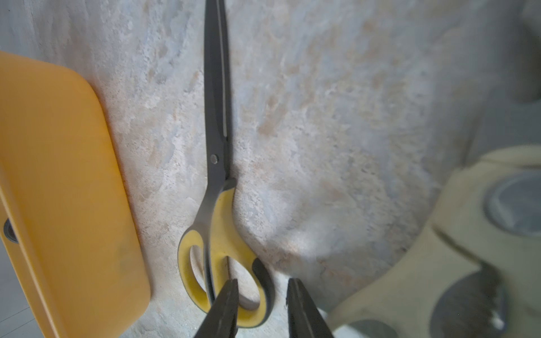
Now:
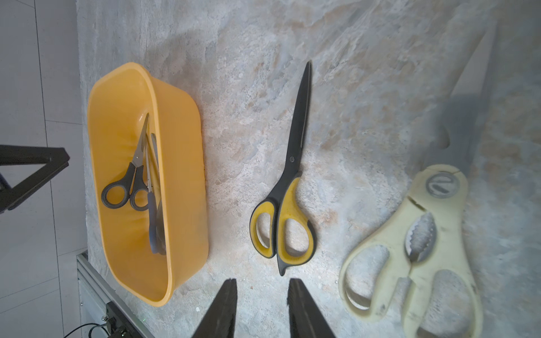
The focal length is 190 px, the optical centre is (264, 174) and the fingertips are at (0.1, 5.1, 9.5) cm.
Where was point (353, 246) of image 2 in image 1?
[333, 305]
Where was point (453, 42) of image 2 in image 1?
out of view
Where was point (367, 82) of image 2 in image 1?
out of view
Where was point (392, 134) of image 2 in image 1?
[390, 85]
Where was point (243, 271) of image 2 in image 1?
[192, 318]
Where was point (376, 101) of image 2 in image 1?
[348, 15]
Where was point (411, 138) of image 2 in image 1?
[435, 87]
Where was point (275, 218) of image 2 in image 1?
[206, 256]
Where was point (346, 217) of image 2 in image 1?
[314, 255]
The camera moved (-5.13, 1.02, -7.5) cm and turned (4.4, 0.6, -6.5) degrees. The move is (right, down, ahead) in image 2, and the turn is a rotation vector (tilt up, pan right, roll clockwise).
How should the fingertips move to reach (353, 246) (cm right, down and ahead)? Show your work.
In image 1: (333, 305)
Lens distortion: small
Without the rotation = (333, 305) rotated by (-4.4, -0.6, 6.5) degrees = (318, 335)
Disparity in y = 335 - 246 = 89 px
Pixels from centre = 335 - 174 = 161 px
Depth = (focal length * move down - pixels from centre * move ahead) / disparity = (190 * 1.02 - 161 * (-7.5)) / 89 = (193.8 - (-1207.5)) / 89 = 1401.3 / 89 = 15.7 cm
Right of the camera ~ 7.4 cm
Down from the camera ~ 5.6 cm
From the fingertips = (right, down, depth) - fingertips = (7.4, 5.6, 15.7) - (0.1, 5.1, 9.5) = (7.3, 0.5, 6.2) cm
Is that point where the fingertips would close? no
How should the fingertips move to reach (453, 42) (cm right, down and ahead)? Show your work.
In image 1: out of view, so can't triangulate
Estimated depth ~ 11.6 cm
Right of the camera ~ 11.6 cm
Down from the camera ~ -7.6 cm
From the fingertips = (right, down, depth) - fingertips = (11.6, -7.6, 11.6) - (0.1, 5.1, 9.5) = (11.5, -12.7, 2.1) cm
Is that point where the fingertips would close? no
